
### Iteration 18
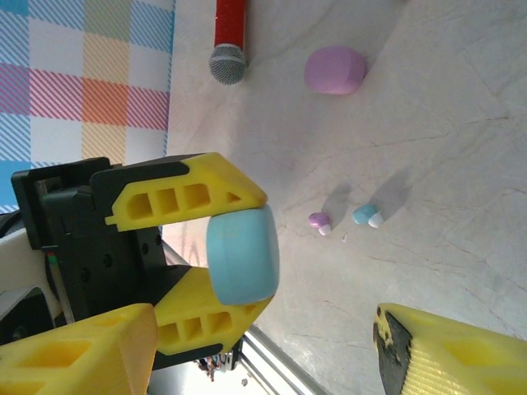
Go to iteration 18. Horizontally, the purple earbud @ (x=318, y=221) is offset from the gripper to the right.

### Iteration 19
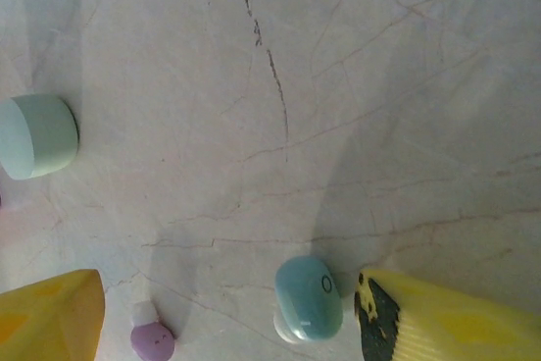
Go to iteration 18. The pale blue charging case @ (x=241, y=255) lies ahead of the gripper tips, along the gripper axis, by 38 mm.
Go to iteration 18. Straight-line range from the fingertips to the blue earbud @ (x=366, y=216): 207 mm.
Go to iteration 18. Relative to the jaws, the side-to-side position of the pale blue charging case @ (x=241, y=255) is 9 mm to the left.
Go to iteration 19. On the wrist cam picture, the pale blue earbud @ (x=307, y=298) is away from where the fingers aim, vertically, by 4 mm down.
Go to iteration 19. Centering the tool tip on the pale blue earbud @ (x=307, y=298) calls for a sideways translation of 19 mm to the right.
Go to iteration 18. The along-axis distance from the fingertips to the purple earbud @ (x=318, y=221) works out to 213 mm.
